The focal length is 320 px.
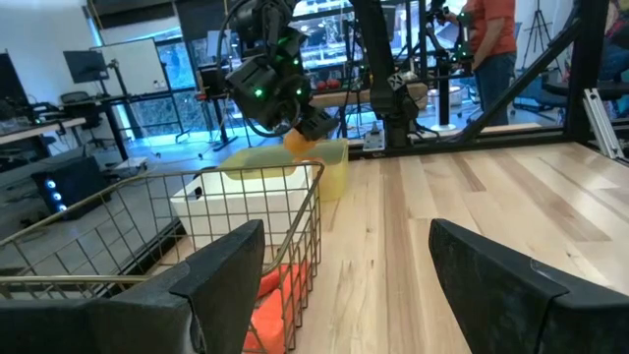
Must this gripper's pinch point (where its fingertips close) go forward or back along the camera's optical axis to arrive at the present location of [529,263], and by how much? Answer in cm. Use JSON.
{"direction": "back", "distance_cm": 3.7}

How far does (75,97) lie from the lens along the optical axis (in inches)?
130.59

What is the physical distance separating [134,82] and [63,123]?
1.556 m

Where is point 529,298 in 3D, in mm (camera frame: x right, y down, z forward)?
(42, 23, 62)

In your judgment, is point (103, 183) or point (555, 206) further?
point (103, 183)

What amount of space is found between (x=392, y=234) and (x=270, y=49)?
1.042 ft

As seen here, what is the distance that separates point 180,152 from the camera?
3938mm

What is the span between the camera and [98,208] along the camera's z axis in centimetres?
330.7

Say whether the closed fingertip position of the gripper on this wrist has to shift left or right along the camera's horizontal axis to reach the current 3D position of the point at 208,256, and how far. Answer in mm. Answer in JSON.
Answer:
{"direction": "left", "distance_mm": 37}

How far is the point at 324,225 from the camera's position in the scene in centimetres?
48.9

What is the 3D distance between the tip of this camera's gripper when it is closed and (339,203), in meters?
0.443

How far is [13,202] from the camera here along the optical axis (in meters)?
3.099

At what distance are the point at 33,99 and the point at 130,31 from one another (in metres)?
1.460

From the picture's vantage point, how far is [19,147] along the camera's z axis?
10.889ft

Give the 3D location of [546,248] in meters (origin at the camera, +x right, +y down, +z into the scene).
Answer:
(0.262, 0.078, 0.360)

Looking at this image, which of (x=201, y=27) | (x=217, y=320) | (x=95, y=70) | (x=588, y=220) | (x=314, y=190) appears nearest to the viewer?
(x=217, y=320)

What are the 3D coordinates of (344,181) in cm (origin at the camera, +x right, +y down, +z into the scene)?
(4.9, 0.3, 58.2)

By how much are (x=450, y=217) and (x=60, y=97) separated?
13.408ft

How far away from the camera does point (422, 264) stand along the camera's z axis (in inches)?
14.54

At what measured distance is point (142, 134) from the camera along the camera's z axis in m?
4.380

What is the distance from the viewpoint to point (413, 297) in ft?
1.056

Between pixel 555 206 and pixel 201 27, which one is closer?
pixel 555 206

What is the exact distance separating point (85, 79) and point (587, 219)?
398.7cm

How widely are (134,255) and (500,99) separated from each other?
2.485ft

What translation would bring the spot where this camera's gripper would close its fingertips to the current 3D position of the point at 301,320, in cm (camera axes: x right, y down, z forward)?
(-2.6, 12.0, 20.5)

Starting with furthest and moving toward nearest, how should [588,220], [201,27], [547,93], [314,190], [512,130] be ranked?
1. [201,27]
2. [547,93]
3. [512,130]
4. [588,220]
5. [314,190]

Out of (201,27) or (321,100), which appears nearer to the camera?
(321,100)
